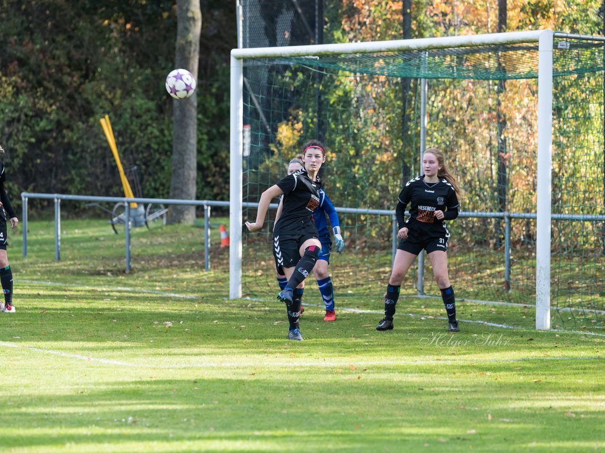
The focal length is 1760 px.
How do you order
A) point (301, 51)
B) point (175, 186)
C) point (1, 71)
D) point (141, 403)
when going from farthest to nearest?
1. point (1, 71)
2. point (175, 186)
3. point (301, 51)
4. point (141, 403)

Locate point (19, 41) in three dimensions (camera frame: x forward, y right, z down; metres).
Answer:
(52.21, -8.42, -5.52)

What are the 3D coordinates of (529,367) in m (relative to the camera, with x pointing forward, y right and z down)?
(13.62, 1.76, 1.09)

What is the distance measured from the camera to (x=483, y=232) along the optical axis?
25.1m

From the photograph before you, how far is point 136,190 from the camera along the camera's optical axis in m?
51.3

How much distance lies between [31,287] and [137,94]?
97.3 feet

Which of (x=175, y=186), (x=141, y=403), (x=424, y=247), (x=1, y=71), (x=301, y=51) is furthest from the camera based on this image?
(x=1, y=71)

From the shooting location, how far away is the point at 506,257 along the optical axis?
23.1 meters

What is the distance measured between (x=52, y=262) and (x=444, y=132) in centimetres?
698

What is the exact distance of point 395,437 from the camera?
9.47 metres

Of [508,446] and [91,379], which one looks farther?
[91,379]

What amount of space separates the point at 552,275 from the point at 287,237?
824 cm

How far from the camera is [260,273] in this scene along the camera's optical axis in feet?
94.4

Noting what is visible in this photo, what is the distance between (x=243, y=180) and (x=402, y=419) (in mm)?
30577

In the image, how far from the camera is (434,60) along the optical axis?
20.7m

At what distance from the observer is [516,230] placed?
23436 millimetres

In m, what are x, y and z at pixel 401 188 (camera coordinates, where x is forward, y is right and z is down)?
(29.88, 1.68, -0.65)

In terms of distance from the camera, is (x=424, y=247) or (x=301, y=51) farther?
(x=301, y=51)

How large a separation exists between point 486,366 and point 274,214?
14.1 meters

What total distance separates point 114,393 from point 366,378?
2060mm

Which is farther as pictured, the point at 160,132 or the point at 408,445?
the point at 160,132

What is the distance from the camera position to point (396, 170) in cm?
3037

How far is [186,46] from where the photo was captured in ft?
130
